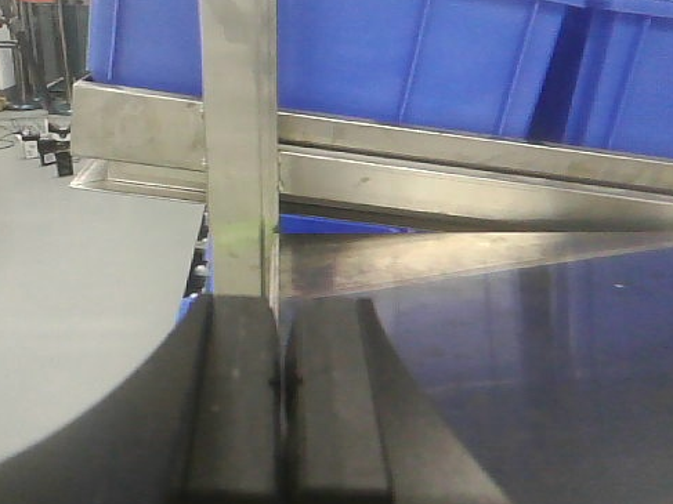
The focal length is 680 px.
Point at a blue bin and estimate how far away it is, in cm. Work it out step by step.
Location: (647, 97)
Edge pixels: (642, 154), (661, 2)
Size in the image = sqrt((661 - 642)**2 + (154 - 2)**2) = 153 px
Real size ~ 14.8 cm
Distance from the camera = focal length * real size / size in the image = 680 * 14.8 / 153 = 65.8 cm
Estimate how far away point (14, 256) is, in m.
2.55
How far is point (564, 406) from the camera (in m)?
0.34
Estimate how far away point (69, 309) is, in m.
2.11
